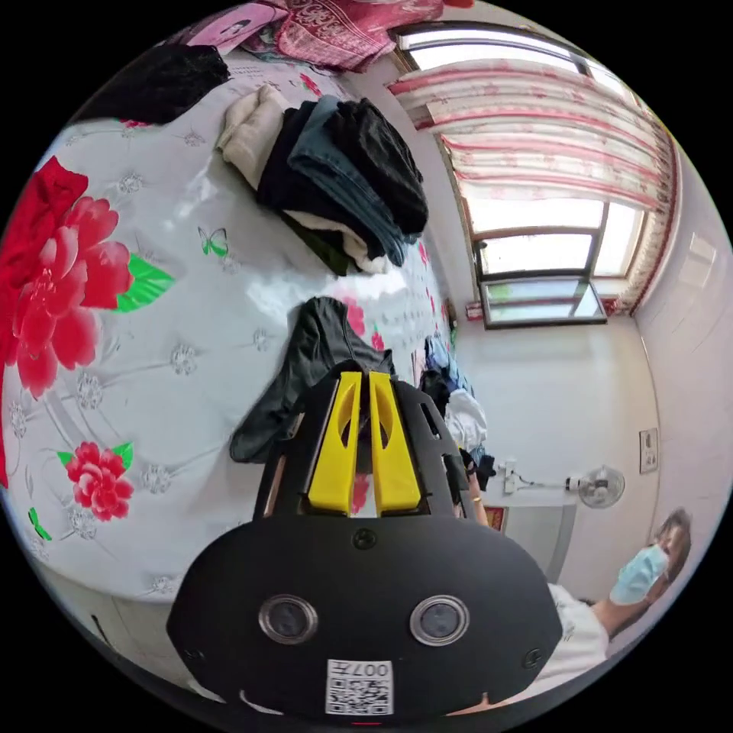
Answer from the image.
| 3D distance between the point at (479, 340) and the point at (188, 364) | 110.8 inches |
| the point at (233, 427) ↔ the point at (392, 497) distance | 11.2 inches |
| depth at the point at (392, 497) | 2.5 inches |
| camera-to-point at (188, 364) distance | 8.3 inches |
